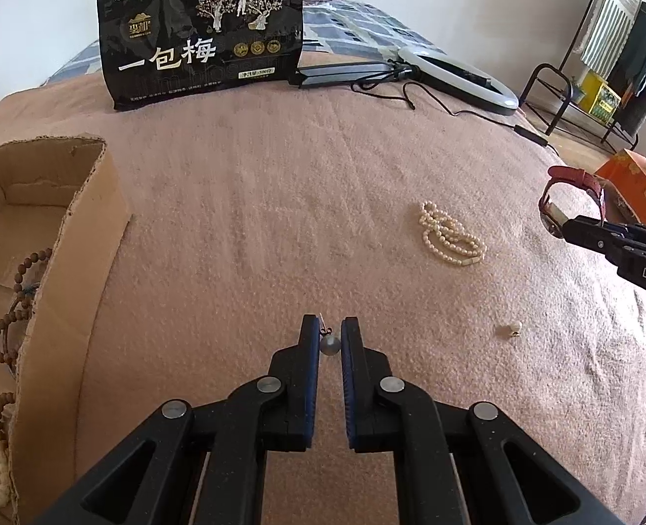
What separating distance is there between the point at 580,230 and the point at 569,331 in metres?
0.085

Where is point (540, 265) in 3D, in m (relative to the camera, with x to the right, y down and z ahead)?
(0.194, 0.006, 0.222)

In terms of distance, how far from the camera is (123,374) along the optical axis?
5.07 inches

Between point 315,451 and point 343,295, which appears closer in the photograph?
point 315,451

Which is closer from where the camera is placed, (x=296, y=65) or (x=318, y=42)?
(x=296, y=65)

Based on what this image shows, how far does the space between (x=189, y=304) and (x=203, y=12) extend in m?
0.298

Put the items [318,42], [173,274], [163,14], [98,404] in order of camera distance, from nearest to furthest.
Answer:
[98,404], [173,274], [163,14], [318,42]

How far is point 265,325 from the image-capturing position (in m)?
0.161

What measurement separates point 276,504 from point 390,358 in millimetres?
100

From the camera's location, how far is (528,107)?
1.485 meters

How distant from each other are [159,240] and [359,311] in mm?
134

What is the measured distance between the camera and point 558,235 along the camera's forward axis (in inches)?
7.30

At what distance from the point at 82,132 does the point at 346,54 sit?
453 mm

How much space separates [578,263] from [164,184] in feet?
1.292

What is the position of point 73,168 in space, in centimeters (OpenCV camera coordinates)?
(-16.9, -6.0, 14.7)

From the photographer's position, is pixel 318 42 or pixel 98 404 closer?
pixel 98 404

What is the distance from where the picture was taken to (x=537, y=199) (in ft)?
0.920

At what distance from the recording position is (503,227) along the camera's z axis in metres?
0.241

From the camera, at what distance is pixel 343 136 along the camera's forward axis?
0.274 meters

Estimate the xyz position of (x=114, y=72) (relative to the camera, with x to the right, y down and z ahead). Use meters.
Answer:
(-0.222, -0.196, 0.217)

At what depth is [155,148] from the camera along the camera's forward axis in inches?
8.98

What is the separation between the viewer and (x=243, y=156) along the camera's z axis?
9.26 inches

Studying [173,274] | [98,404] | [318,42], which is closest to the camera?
[98,404]
